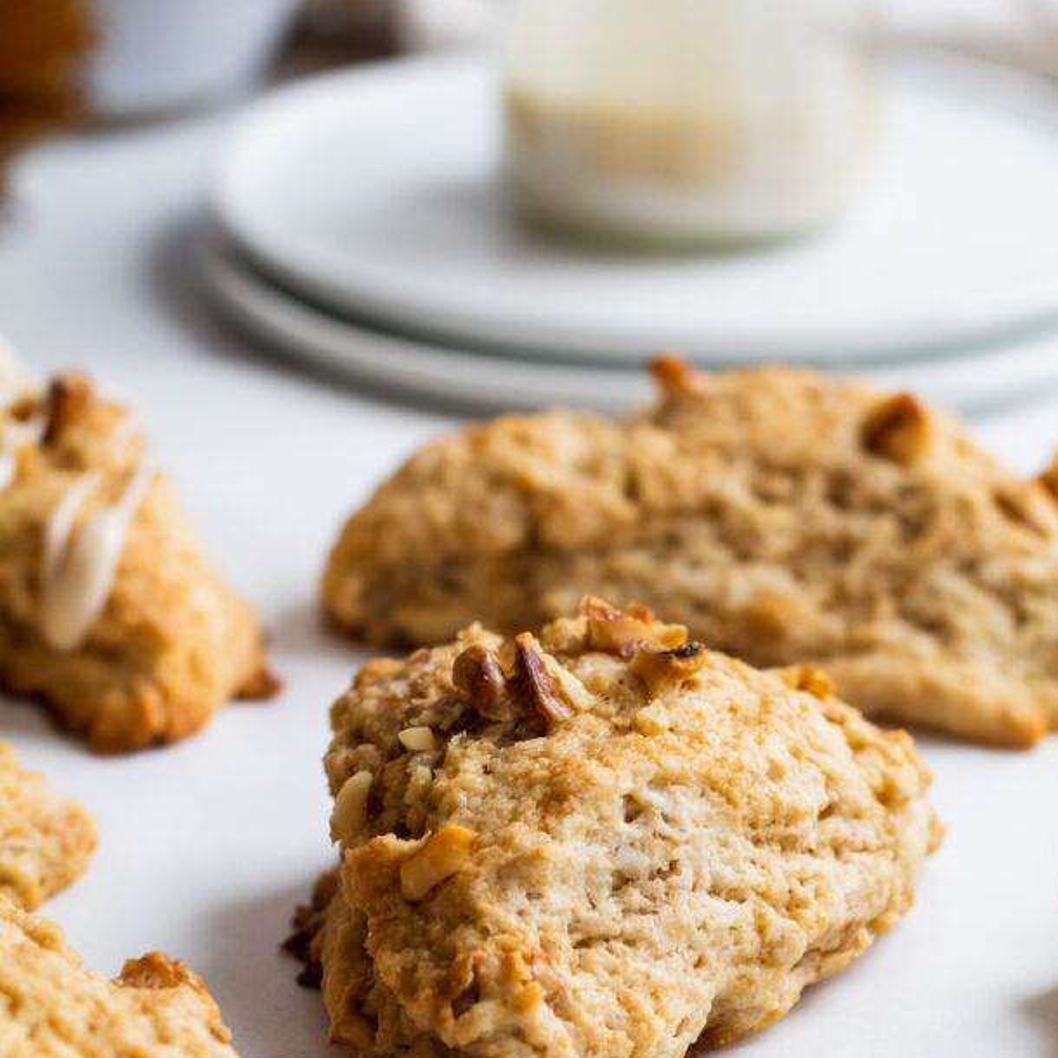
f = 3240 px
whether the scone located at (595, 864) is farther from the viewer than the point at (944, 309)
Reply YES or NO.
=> NO
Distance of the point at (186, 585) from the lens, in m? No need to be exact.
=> 0.50 meters
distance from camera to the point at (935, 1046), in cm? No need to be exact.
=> 43 centimeters
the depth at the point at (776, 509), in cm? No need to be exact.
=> 51 centimeters
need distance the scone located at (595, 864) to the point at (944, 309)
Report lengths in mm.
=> 260 millimeters
